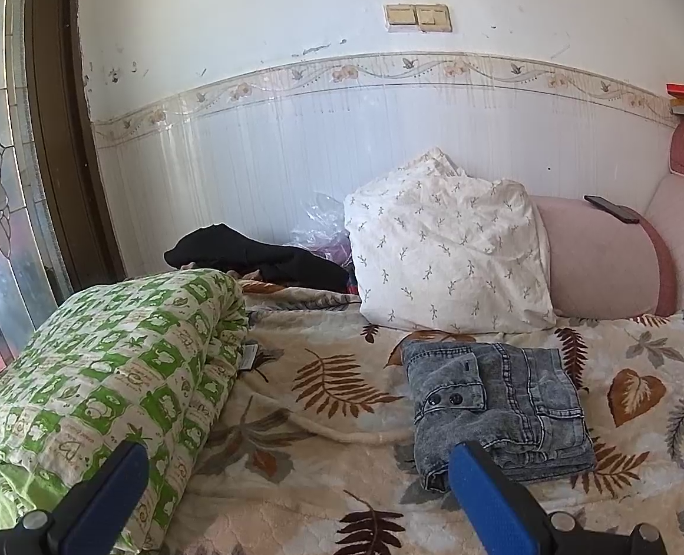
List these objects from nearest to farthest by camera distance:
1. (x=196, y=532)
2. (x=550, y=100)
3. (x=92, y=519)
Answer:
(x=92, y=519), (x=196, y=532), (x=550, y=100)

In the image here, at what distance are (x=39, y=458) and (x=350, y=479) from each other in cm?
30.4

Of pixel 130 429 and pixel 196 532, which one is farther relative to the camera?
pixel 196 532

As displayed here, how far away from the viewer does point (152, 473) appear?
0.228 meters

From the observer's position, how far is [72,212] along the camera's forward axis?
0.873 metres

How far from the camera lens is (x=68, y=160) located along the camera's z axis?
84.6 centimetres

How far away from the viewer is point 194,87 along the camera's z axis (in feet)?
3.052

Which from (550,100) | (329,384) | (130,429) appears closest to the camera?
(130,429)

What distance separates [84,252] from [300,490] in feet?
3.346

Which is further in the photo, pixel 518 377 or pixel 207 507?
pixel 518 377

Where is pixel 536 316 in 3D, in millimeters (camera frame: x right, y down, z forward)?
(357, 57, 592)

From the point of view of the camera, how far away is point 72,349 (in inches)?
12.93

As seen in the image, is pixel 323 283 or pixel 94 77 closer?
pixel 323 283

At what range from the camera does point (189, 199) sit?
1.060 meters

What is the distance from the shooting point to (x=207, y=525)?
27.3 centimetres

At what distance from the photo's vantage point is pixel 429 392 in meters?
0.372

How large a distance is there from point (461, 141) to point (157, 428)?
36.92 inches

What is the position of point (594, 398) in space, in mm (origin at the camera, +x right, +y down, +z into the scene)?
(385, 157, 424)

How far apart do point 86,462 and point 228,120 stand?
3.236 feet

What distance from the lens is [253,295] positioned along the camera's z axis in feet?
2.277

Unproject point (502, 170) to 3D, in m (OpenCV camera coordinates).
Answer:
(0.443, -0.304, 0.899)

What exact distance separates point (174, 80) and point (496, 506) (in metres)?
1.224

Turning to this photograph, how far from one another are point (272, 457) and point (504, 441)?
256 millimetres
